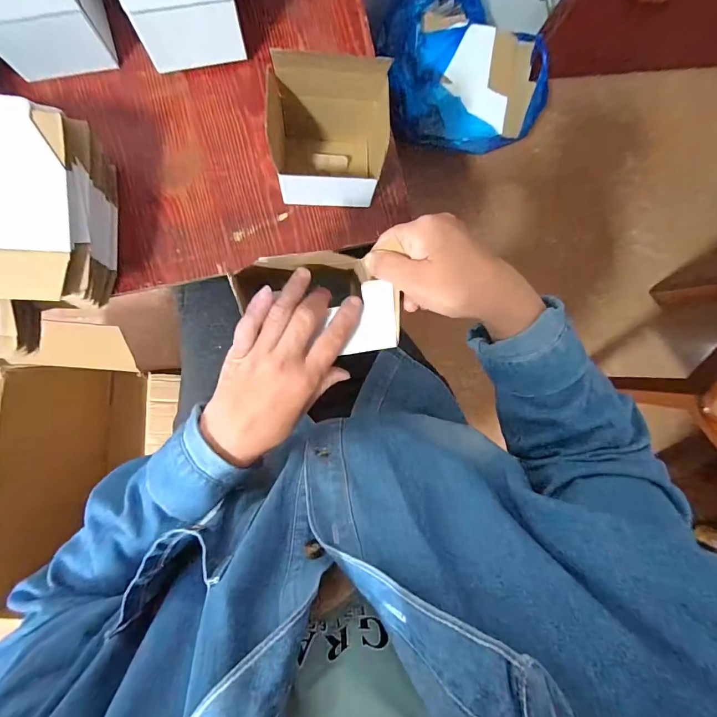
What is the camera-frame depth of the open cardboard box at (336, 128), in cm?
43.9
